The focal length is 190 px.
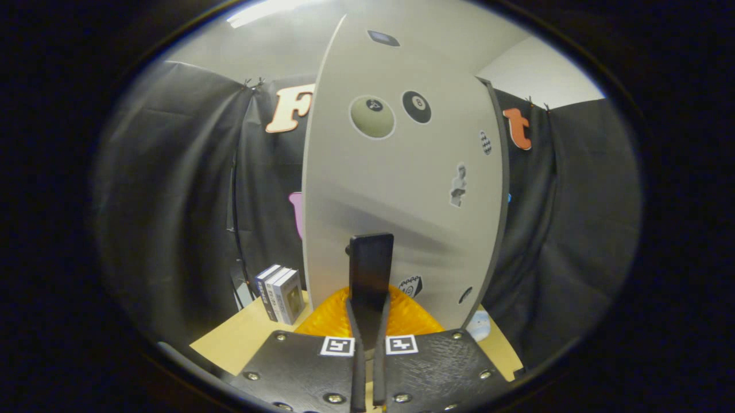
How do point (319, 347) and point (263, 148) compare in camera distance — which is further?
point (263, 148)

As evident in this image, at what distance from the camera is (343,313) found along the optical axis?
0.096 m

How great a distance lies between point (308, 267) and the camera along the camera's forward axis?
4.44 inches

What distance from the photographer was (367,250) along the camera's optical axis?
0.375ft

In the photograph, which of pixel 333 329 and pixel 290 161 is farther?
pixel 290 161

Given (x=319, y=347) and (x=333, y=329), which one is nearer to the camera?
(x=319, y=347)

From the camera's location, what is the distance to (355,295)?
0.111 meters

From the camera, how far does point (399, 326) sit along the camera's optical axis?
0.268ft

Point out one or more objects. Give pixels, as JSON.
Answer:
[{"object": "cabinet door", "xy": [402, 189]}, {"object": "table", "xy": [241, 338]}]

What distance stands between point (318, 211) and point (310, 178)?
0.95 inches

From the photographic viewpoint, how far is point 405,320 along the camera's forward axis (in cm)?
8.7

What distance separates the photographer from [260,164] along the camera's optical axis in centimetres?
63.8

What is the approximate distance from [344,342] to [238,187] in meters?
0.826

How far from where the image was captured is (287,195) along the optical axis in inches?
25.63

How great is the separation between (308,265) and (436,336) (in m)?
0.089

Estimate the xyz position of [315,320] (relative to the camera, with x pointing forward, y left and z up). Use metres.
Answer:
(0.085, 0.031, -0.067)

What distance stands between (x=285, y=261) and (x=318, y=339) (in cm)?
71.4

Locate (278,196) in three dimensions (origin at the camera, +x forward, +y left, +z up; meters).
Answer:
(0.653, 0.357, 0.077)
